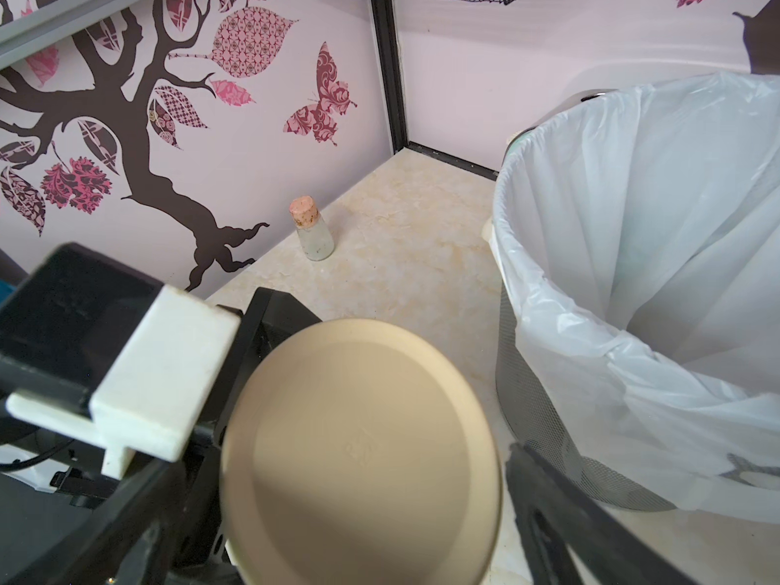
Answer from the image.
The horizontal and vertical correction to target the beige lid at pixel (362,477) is 0.4 cm right and 0.3 cm down.
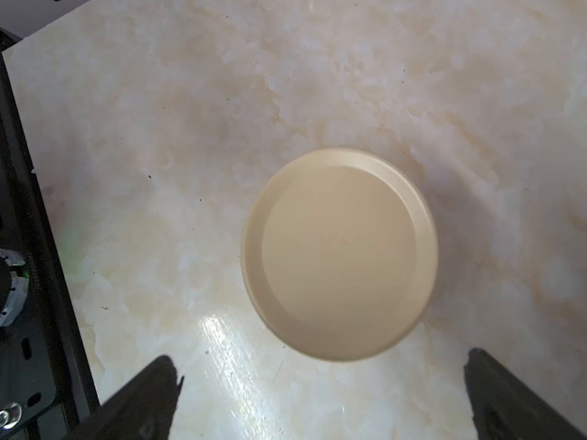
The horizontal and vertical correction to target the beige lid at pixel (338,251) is 0.6 cm right and 2.0 cm up.
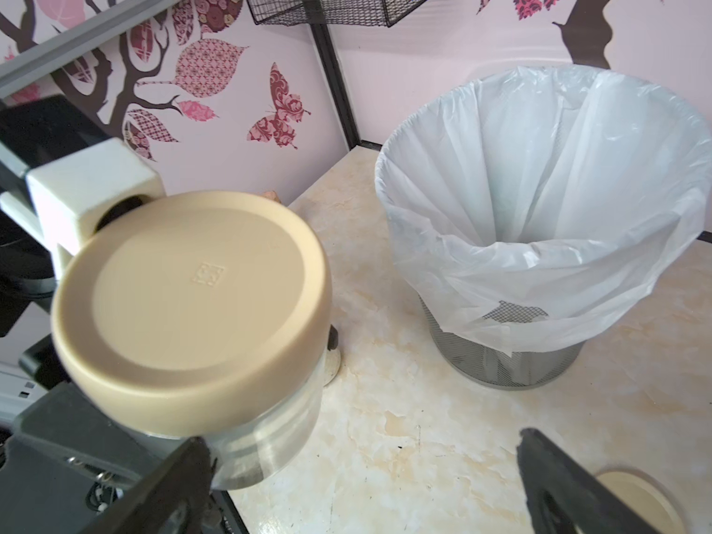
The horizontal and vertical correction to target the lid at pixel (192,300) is 5.3 cm left and 3.8 cm up.
